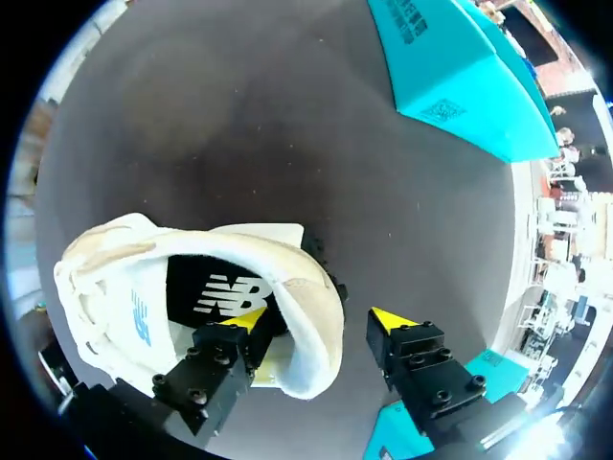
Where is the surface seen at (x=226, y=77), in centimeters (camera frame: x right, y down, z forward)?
(-9.5, -16.2, 14.1)

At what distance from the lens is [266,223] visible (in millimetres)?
159

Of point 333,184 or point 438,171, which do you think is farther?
point 438,171

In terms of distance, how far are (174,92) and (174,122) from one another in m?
0.042

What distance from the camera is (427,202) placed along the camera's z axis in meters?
0.202

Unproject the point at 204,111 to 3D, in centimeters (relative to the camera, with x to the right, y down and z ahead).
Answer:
(-10.9, -11.8, 14.1)

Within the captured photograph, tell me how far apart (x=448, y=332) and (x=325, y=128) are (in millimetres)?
314

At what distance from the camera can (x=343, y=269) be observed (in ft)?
0.600

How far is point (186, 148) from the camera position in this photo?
5.55 inches

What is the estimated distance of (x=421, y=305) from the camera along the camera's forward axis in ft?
0.693

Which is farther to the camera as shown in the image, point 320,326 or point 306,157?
point 306,157

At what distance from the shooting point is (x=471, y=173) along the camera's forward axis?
8.75 inches

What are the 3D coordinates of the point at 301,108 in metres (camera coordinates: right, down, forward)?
(-0.018, -0.120, 0.163)

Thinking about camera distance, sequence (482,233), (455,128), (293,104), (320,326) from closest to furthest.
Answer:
(320,326) → (293,104) → (455,128) → (482,233)

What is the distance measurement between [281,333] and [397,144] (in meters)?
0.206

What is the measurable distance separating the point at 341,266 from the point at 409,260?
0.258 ft

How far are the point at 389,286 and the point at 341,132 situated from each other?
0.160 meters

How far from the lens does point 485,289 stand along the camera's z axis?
0.250 meters

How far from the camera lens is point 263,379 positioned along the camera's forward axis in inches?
3.20

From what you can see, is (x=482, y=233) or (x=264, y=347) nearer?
(x=264, y=347)

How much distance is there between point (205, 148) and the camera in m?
0.146

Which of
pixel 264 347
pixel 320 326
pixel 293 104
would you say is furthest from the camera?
pixel 293 104

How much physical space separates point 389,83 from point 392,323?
0.822 ft
